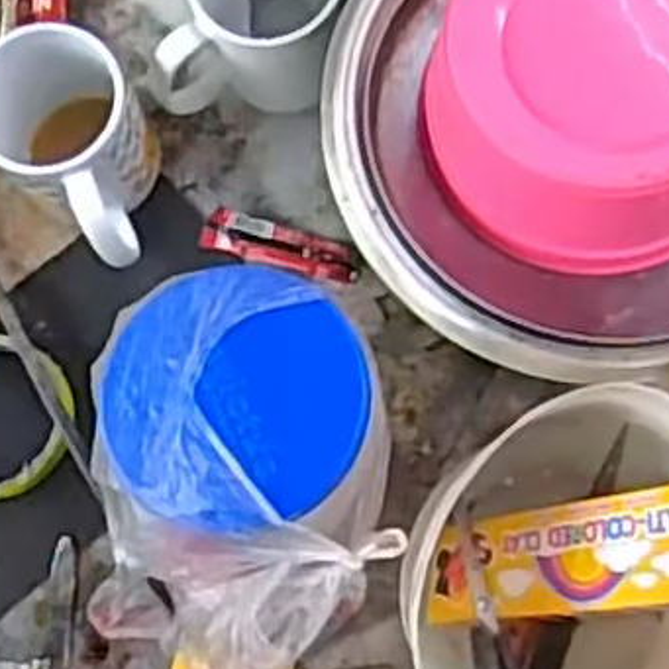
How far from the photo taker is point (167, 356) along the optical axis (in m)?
0.556

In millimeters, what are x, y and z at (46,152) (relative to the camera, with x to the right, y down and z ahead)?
(-143, -91, 620)

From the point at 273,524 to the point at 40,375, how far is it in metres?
0.195

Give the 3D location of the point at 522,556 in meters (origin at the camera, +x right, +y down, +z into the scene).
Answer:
(0.088, 0.103, 0.586)

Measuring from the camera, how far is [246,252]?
0.693 meters

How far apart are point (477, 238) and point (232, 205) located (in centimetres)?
17.1

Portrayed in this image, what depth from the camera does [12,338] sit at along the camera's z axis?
0.677 meters

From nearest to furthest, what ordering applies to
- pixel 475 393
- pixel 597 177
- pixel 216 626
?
pixel 597 177 < pixel 216 626 < pixel 475 393

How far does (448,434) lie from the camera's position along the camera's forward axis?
26.29 inches

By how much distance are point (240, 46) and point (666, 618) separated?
1.201 ft

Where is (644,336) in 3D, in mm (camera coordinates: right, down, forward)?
(138, 1, 555)

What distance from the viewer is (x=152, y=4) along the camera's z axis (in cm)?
72.8

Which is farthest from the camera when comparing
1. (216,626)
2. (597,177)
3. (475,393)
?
(475,393)

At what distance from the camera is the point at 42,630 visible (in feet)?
2.178

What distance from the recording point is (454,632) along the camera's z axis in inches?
24.78

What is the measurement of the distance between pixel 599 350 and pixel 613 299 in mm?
32

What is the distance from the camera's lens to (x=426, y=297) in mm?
566

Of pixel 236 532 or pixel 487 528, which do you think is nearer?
pixel 236 532

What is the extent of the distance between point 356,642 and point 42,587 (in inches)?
6.59

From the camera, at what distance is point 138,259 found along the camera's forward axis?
68.3 cm

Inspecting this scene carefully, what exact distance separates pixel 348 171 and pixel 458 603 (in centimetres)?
21.9

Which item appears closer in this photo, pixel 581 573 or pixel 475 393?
pixel 581 573

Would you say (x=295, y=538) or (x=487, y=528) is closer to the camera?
(x=295, y=538)
